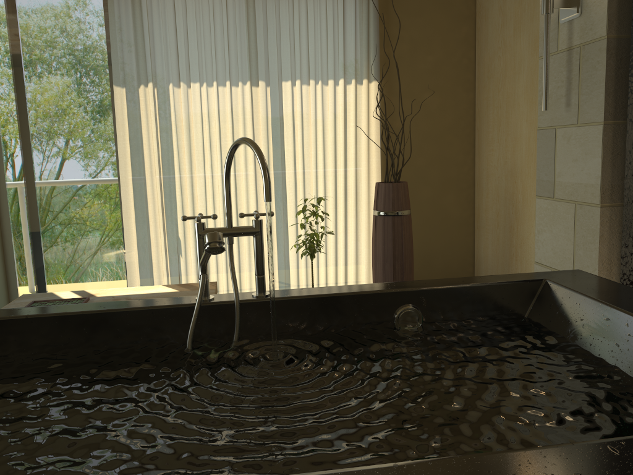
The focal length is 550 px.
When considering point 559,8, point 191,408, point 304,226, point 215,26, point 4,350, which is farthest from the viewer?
point 215,26

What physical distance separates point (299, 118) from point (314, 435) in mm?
2883

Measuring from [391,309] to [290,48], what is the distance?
2.46 meters

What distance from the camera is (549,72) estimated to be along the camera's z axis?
237 cm

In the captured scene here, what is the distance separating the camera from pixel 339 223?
3.80m

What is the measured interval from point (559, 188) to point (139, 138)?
2.54 m

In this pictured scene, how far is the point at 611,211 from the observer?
209 centimetres

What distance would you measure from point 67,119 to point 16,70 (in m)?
0.43

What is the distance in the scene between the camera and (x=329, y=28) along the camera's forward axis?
3.63 metres

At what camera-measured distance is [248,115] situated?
3627 millimetres

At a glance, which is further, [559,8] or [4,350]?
[559,8]

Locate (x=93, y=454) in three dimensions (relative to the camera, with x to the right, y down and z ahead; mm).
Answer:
(-404, 409, 994)

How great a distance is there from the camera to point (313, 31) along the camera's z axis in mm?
3619

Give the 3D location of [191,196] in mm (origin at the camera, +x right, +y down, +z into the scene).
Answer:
(-830, -218, 3653)

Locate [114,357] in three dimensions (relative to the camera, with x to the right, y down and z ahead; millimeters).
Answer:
(-544, 346, 1474)

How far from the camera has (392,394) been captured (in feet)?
3.95

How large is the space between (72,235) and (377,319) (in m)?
2.84

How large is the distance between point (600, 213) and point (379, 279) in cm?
133

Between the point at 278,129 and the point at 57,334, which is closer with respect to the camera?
the point at 57,334

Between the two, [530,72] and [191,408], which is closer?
[191,408]

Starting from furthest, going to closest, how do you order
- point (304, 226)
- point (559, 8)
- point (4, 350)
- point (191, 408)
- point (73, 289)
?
1. point (73, 289)
2. point (304, 226)
3. point (559, 8)
4. point (4, 350)
5. point (191, 408)

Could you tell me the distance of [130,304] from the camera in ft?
5.14

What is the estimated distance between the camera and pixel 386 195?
3081 mm
